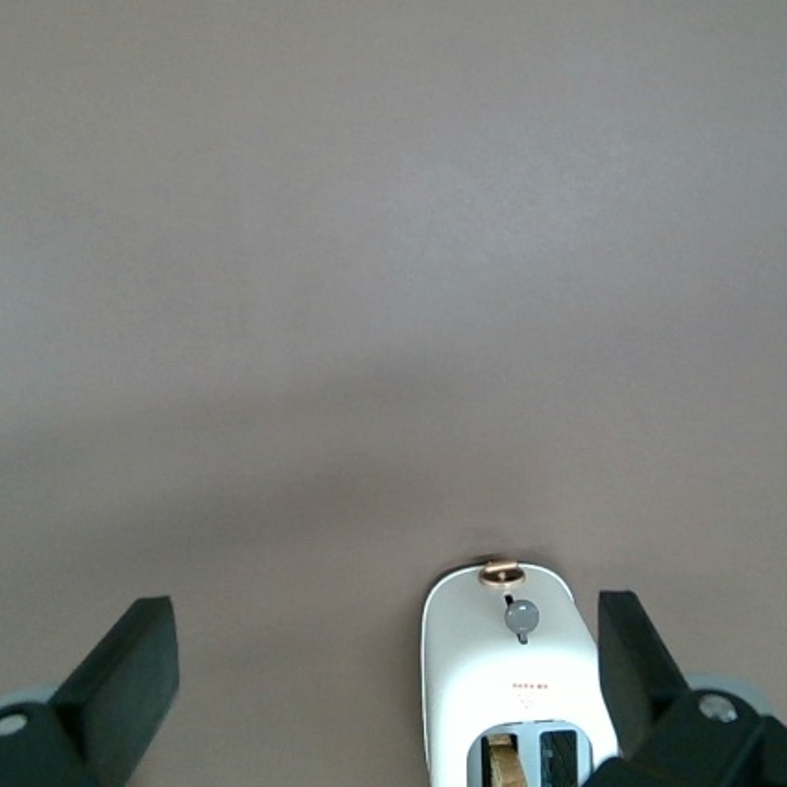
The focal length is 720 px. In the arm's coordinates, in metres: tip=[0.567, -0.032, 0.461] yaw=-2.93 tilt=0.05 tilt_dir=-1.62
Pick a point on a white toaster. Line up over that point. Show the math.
White toaster: pixel (515, 676)
Going straight down, the gripper lands at: (412, 378)
Offset right in the image ≈ 0.069 m
Offset up in the image ≈ -0.188 m
Image right, in the arm's axes = (cos(yaw), sin(yaw)) = (cos(-2.93), sin(-2.93)) = (-0.978, -0.210)
Image up, in the arm's axes = (-sin(yaw), cos(yaw)) = (0.210, -0.978)
Move = offset right * image right + offset up * image up = 0.069 * (-0.978, -0.210) + (-0.188) * (0.210, -0.978) = (-0.107, 0.169) m
Goal = tip + move = (0.567, -0.032) + (-0.107, 0.169) = (0.460, 0.137) m
Distance to move = sqrt((-0.107)^2 + 0.169^2) = 0.200 m
Lined up before the move (within 0.02 m)? 0.200 >= 0.02, so no
